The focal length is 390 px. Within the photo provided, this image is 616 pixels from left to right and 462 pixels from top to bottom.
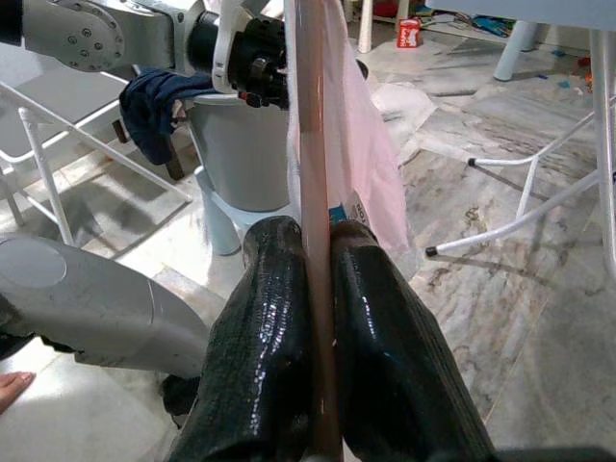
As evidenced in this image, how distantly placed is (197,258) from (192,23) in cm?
92.5

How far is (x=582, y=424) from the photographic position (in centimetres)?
81.6

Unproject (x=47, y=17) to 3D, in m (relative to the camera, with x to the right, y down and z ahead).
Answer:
(-0.183, -0.147, 0.276)

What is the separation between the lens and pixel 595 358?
0.903m

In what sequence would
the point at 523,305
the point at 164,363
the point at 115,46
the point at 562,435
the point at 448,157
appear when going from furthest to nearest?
the point at 448,157
the point at 523,305
the point at 562,435
the point at 164,363
the point at 115,46

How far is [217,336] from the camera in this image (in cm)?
6.2

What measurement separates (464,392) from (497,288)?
1.104 metres

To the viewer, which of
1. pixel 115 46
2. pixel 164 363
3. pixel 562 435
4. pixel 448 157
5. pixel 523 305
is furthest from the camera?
pixel 448 157

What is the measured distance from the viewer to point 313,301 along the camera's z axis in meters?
0.068

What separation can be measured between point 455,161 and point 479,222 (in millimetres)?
312

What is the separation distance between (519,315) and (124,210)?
4.103ft

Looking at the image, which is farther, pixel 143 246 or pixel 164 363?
pixel 143 246

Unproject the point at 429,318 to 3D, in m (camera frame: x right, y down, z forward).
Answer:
(0.020, 0.015, 0.065)

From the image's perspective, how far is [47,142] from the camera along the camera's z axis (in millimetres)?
986

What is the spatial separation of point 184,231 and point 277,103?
0.995 metres

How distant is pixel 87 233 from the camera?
4.189ft

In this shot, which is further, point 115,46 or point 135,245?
point 135,245

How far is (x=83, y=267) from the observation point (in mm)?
371

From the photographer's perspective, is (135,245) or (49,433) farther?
(135,245)

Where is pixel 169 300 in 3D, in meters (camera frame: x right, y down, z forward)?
(-0.162, 0.088, 0.463)

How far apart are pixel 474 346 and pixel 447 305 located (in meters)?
0.122

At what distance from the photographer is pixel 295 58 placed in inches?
3.26

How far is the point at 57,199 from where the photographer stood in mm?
1052
